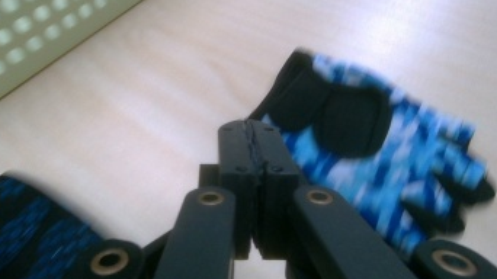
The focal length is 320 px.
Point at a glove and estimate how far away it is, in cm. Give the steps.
Location: (378, 148)
Edges: (282, 68), (460, 207)
Size in the image = sqrt((460 - 282)^2 + (207 - 68)^2) = 226 px
Actual size ≈ 11.9 cm
Depth = focal length * actual size / size in the image = 320 * 11.9 / 226 = 16.8 cm
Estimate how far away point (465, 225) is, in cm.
15.1
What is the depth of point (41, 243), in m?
0.148
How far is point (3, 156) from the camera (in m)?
0.192
